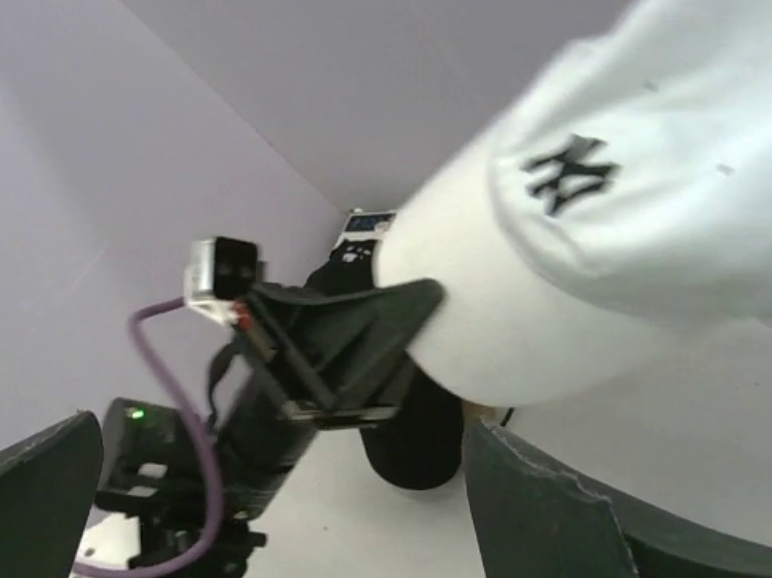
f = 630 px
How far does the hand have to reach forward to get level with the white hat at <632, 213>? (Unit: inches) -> about 4.8 in
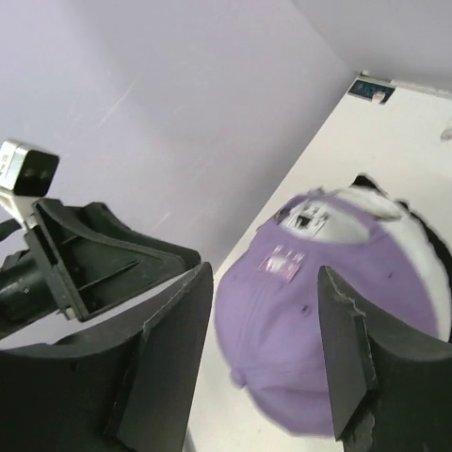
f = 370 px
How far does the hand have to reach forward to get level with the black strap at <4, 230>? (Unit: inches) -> about 4.4 in
